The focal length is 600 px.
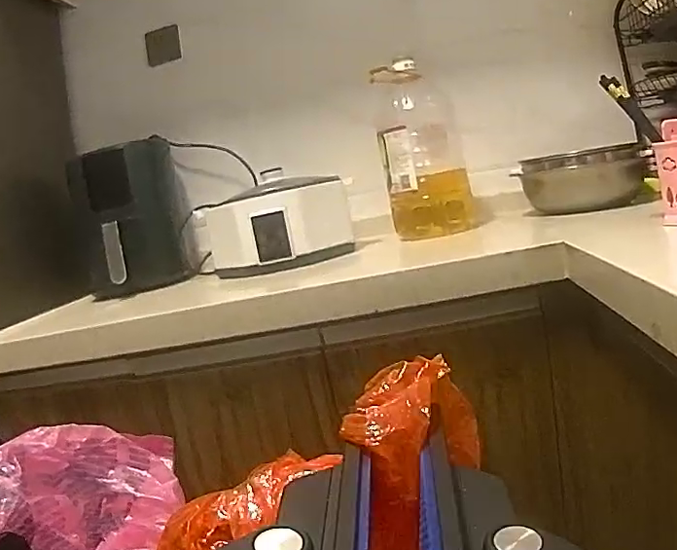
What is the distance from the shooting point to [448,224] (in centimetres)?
110.4

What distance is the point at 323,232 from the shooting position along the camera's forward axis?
3.527 ft

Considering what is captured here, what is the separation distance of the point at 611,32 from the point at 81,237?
1262 millimetres

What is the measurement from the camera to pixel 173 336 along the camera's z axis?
0.831 meters

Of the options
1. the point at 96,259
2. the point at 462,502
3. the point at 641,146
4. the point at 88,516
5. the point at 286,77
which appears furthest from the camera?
the point at 286,77

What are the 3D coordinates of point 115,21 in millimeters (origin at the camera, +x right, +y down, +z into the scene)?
(-578, -638, 1362)

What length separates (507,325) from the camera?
783 millimetres

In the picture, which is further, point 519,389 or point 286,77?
point 286,77

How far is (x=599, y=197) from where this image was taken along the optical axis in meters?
1.035

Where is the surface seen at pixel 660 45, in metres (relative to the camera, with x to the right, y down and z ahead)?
(0.725, -0.532, 1.159)

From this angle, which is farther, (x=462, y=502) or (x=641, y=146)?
(x=641, y=146)

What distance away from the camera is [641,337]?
547 millimetres

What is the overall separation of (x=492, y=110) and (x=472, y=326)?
0.680 meters

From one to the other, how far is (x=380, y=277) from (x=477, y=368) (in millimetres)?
183

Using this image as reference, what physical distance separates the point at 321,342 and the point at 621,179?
64.7 cm

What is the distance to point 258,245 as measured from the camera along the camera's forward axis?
3.428 ft

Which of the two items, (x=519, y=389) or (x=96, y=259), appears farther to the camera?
(x=96, y=259)

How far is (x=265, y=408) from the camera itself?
84.5 cm

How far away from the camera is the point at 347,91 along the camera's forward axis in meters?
1.316

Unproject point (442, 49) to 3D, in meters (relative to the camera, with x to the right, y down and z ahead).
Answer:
(0.227, -0.510, 1.277)

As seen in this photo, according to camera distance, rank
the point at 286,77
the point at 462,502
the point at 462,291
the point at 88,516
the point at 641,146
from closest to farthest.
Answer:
the point at 462,502 < the point at 88,516 < the point at 462,291 < the point at 641,146 < the point at 286,77

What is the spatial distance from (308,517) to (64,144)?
148.7cm

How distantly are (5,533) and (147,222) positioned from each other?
1081mm
